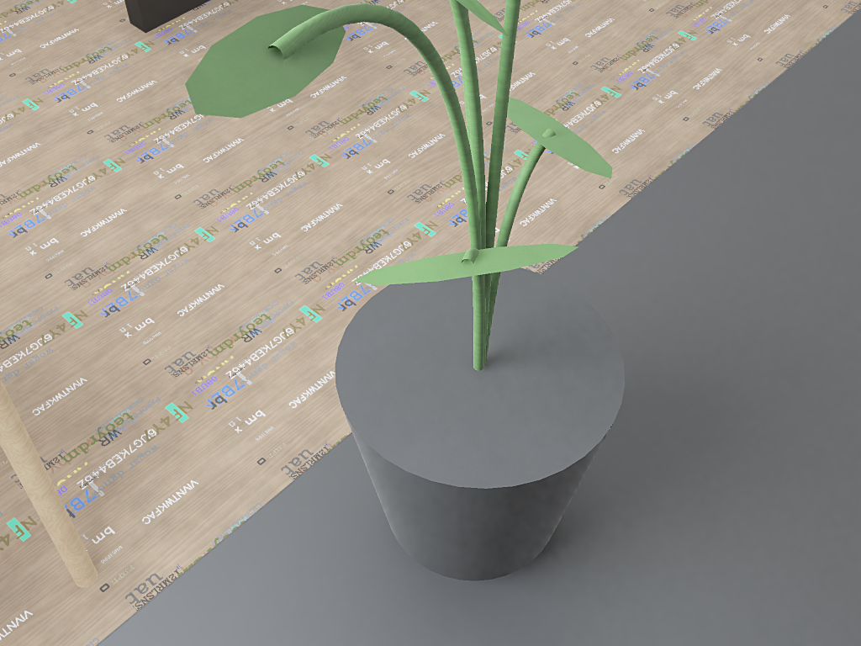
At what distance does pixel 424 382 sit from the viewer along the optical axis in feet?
1.343

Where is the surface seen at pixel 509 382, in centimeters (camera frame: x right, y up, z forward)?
(3.1, -2.3, 40.9)

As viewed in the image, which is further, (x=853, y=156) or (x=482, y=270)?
(x=853, y=156)

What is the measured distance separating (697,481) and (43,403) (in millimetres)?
1159

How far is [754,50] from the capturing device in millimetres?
2006

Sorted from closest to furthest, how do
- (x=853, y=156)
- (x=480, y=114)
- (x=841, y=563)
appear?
1. (x=480, y=114)
2. (x=841, y=563)
3. (x=853, y=156)

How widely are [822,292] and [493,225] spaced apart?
0.303 m

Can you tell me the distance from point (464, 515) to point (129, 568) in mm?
987

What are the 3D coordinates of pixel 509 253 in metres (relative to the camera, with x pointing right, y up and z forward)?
(0.026, 0.023, 0.339)

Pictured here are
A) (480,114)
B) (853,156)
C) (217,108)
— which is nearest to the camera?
(217,108)

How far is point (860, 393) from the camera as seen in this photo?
53.6 centimetres

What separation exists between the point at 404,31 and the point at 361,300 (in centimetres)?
133.2

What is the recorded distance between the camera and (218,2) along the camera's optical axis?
211.9 cm

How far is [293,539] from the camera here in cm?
48.0

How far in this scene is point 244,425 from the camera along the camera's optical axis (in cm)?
142.3

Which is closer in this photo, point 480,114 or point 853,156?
point 480,114

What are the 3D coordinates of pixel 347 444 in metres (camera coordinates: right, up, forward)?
(-0.041, -0.060, 0.515)

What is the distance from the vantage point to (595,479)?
0.502 m

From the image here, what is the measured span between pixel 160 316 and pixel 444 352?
1.207 m

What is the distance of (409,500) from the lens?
407 mm

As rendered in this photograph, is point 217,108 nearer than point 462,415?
Yes

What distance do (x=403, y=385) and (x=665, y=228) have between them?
0.270 meters

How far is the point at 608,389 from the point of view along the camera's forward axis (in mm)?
407
